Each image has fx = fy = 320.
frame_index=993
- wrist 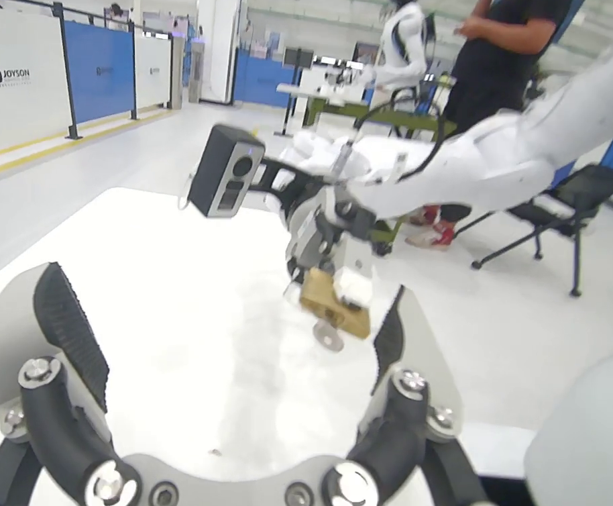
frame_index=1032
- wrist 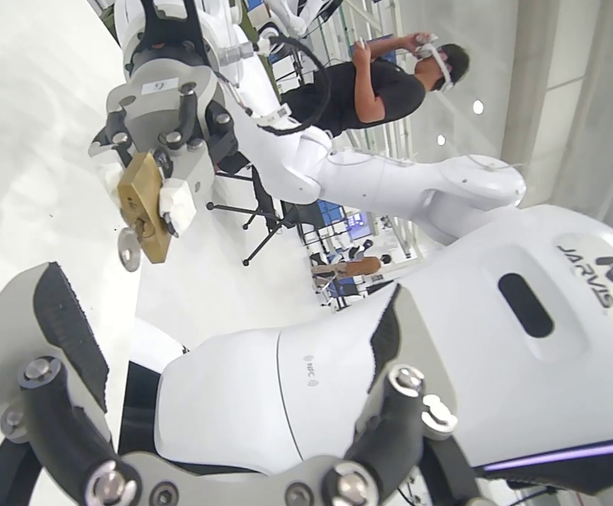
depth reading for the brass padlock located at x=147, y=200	13.3 cm
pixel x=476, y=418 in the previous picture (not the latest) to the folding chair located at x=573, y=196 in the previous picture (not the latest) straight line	179.7 cm
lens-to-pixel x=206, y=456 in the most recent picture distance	36.7 cm
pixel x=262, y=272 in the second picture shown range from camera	331.9 cm
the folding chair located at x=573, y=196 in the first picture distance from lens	230.9 cm
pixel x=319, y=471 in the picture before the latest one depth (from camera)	6.1 cm
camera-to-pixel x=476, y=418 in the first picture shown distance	122.3 cm
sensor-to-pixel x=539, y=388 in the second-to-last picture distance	145.7 cm
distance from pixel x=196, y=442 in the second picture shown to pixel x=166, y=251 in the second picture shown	33.3 cm
